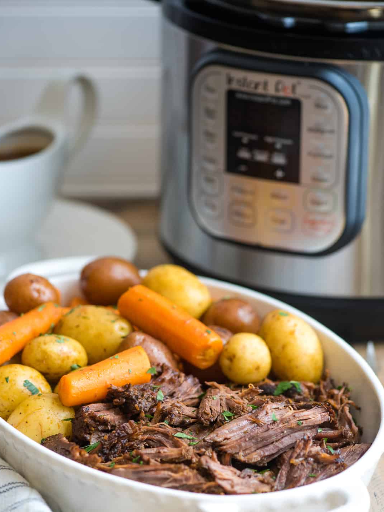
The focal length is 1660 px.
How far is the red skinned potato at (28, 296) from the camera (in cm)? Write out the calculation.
Edges: (5, 303), (57, 288)
Real size: about 3.8 cm
Size in pixels = sqrt((57 - 5)^2 + (303 - 288)^2) = 54 px
Distance from the camera = focal length * real size / size in pixels = 1660 * 3.8 / 54 = 116.8 cm
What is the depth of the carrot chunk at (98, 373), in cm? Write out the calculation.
Edges: (58, 396), (149, 361)
Real size: about 6.4 cm
Size in pixels = sqrt((149 - 58)^2 + (396 - 361)^2) = 97 px
Distance from the camera = focal length * real size / size in pixels = 1660 * 6.4 / 97 = 109.5 cm
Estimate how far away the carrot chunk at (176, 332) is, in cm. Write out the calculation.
Edges: (123, 293), (218, 359)
Real size: about 7.9 cm
Size in pixels = sqrt((218 - 123)^2 + (359 - 293)^2) = 116 px
Distance from the camera = focal length * real size / size in pixels = 1660 * 7.9 / 116 = 113.1 cm
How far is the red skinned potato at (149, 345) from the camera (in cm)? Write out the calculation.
Edges: (122, 342), (179, 369)
Real size: about 4.3 cm
Size in pixels = sqrt((179 - 122)^2 + (369 - 342)^2) = 63 px
Distance from the camera = focal length * real size / size in pixels = 1660 * 4.3 / 63 = 113.3 cm
